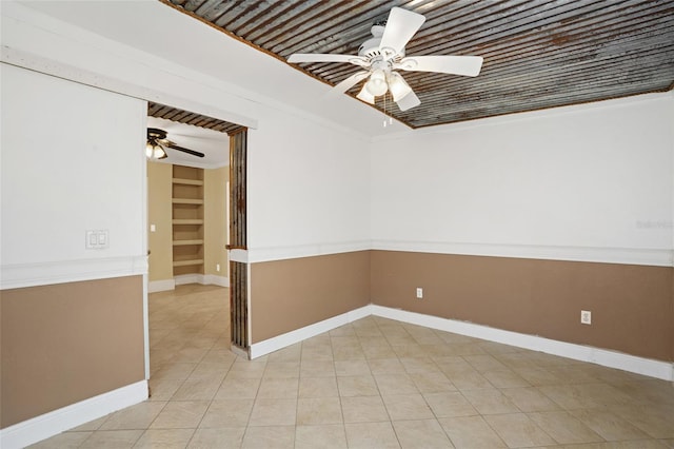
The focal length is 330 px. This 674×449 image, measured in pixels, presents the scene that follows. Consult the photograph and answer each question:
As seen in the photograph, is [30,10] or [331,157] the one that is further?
[331,157]

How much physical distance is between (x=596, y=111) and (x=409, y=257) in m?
2.42

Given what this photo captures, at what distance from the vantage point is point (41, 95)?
75.6 inches

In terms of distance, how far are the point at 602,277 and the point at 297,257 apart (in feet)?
9.66

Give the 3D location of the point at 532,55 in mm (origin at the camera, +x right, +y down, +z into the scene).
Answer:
(1369, -1185, 2312)

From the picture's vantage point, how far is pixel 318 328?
3.79 meters

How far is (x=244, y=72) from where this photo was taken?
2.62 metres

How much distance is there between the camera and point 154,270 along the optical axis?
5922 mm

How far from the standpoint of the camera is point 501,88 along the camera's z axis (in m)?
2.87

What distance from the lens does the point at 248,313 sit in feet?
10.2

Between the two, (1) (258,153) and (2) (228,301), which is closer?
(1) (258,153)

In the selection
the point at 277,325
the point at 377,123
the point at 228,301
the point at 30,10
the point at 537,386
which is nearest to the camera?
the point at 30,10

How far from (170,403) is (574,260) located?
146 inches

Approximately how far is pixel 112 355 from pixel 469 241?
11.5 ft

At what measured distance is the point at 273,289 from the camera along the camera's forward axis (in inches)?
130

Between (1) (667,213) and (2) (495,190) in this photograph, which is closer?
(1) (667,213)

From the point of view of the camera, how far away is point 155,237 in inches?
234

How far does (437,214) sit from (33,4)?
383cm

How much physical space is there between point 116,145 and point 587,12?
9.75 feet

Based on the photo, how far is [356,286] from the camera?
14.3 ft

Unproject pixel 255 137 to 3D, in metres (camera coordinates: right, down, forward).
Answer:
(-0.77, -0.82, 3.12)

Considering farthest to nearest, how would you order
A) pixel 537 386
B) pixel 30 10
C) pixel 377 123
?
1. pixel 377 123
2. pixel 537 386
3. pixel 30 10

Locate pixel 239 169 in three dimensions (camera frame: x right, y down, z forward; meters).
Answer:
(-0.93, -0.53, 3.15)
